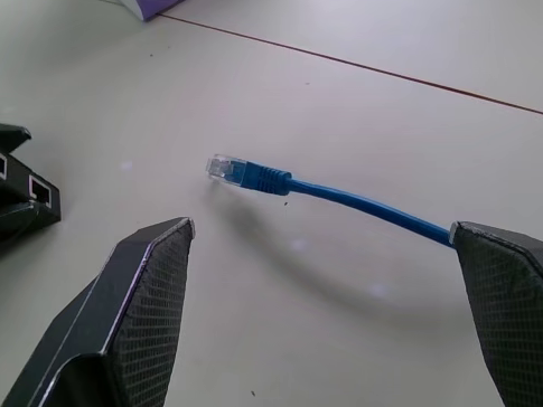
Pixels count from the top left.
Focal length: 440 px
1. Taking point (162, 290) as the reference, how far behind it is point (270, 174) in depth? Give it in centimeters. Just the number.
10.0
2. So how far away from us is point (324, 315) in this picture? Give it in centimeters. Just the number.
15.3
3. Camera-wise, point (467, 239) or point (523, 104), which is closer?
point (467, 239)
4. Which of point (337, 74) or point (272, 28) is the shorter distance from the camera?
point (337, 74)
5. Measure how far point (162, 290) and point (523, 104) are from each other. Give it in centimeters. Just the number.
18.4
